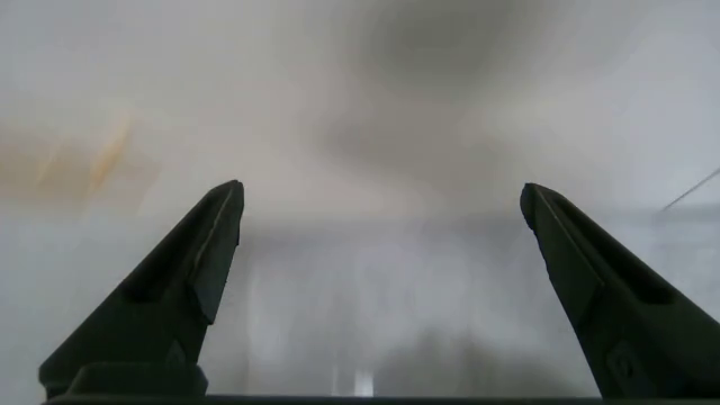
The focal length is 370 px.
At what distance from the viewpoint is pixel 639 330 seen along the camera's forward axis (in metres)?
0.081

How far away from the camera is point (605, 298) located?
9.2 cm

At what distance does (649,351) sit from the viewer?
7.8 centimetres

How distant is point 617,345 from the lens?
8.8 centimetres

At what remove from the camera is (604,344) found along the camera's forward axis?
0.300 feet

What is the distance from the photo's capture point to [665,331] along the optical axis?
7.7 centimetres
